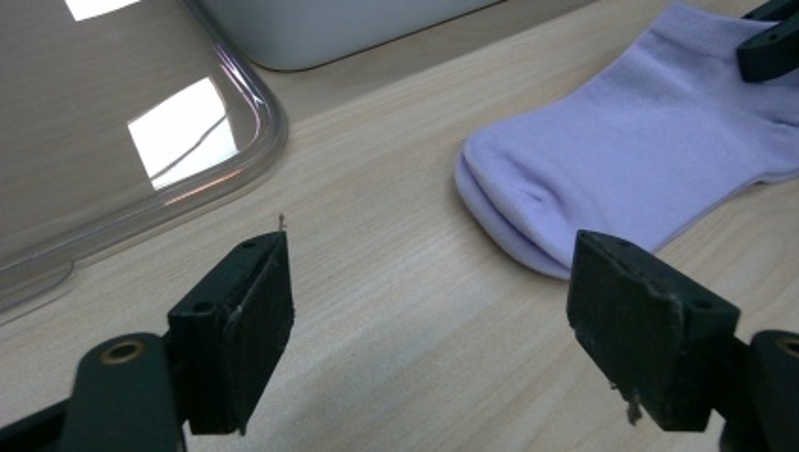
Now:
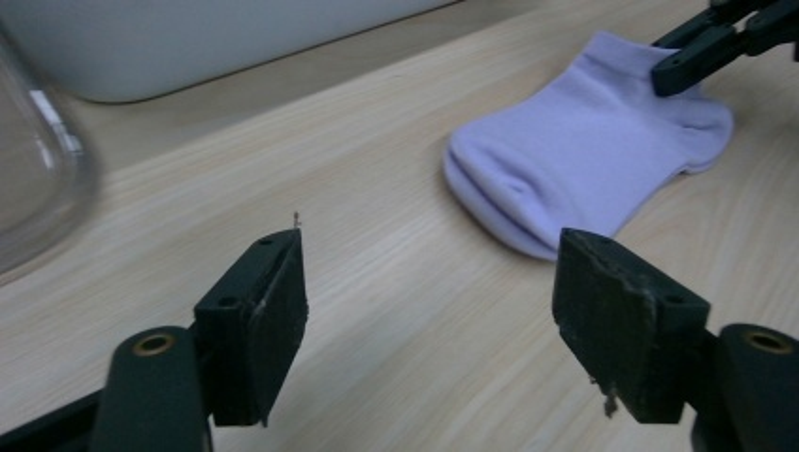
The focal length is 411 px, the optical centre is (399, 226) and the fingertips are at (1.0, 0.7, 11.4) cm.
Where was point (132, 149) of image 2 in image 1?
[304, 107]
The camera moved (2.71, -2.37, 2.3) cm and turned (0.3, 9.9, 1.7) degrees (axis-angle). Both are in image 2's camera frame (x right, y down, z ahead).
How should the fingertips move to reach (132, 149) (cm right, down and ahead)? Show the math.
Same point in image 1: (304, 107)
Lens distortion: small
With the camera's turn undone = (304, 107) rotated by (-0.3, -9.9, -1.7) degrees = (222, 107)
Shift in x = 222 - 132 = 90 px
Pixels from centre = 222 - 399 = -177 px
Depth = (focal length * move right - pixels from centre * move ahead) / shift = (411 * 2.71 - (-177) * 2.3) / 90 = (1113.81 - (-407.1)) / 90 = 1520.91 / 90 = 16.9 cm
Right of the camera = (x - centre x) * depth / focal length = (132 - 399) * 16.9 / 411 = -11.0 cm
Down from the camera = (y - centre y) * depth / focal length = (149 - 226) * 16.9 / 411 = -3.2 cm
From the fingertips = (right, down, depth) - fingertips = (-11.0, -3.2, 16.9) - (1.0, 0.7, 11.4) = (-12.0, -3.9, 5.5) cm
Between the fingers? no
